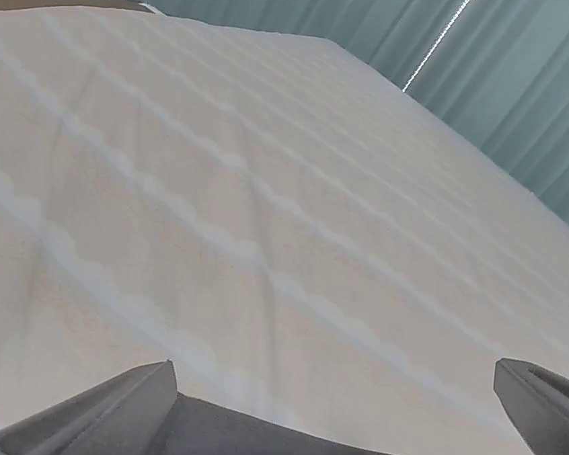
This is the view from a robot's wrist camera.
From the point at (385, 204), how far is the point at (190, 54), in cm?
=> 29.8 centimetres
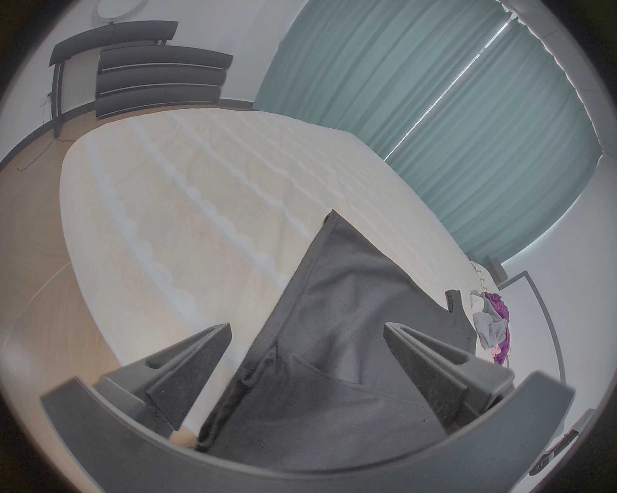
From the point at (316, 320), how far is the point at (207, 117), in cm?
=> 40.2 centimetres
